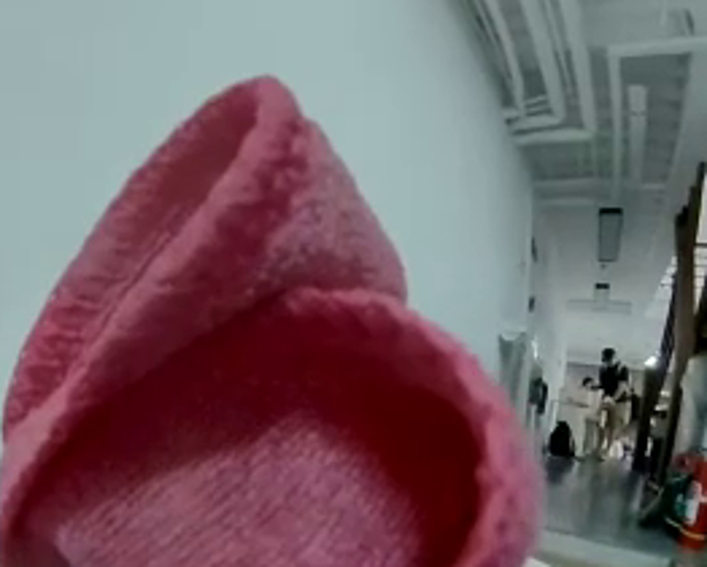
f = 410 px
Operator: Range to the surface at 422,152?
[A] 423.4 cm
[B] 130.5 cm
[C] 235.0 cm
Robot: [B]
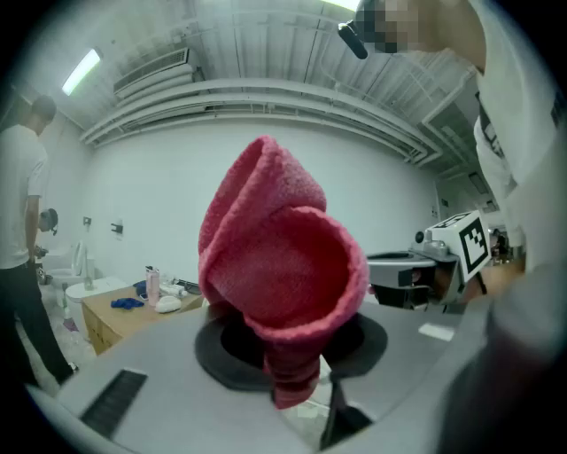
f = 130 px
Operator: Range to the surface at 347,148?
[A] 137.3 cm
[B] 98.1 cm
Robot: [A]
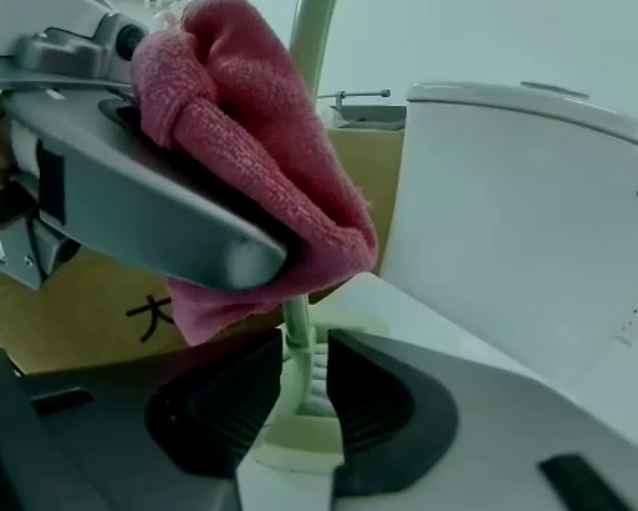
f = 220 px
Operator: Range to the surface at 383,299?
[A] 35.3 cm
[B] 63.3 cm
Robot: [A]
